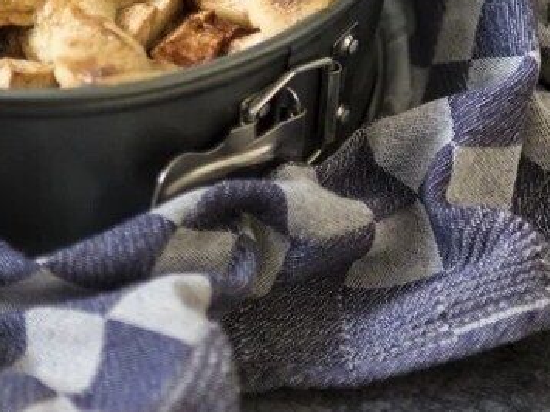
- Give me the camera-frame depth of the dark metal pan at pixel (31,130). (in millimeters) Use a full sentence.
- The dark metal pan at pixel (31,130) lies at roughly 784 millimetres from the camera.
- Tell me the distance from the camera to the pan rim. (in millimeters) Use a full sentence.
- From the lens, the pan rim is about 771 millimetres away.
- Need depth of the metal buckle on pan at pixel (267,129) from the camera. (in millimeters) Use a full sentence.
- The camera sees the metal buckle on pan at pixel (267,129) at a depth of 819 millimetres.
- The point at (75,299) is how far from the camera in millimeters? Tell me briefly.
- The point at (75,299) sits 787 millimetres from the camera.
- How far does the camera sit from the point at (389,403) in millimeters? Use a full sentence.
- In camera coordinates, the point at (389,403) has a depth of 799 millimetres.
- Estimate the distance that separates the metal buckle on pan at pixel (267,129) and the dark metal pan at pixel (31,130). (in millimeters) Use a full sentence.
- Taking depth into account, the metal buckle on pan at pixel (267,129) and the dark metal pan at pixel (31,130) are 82 millimetres apart.
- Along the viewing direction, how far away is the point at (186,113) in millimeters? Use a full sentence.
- Measured from the camera, the point at (186,113) is 792 millimetres away.
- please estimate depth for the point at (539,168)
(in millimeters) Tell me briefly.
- The point at (539,168) is at a depth of 856 millimetres.
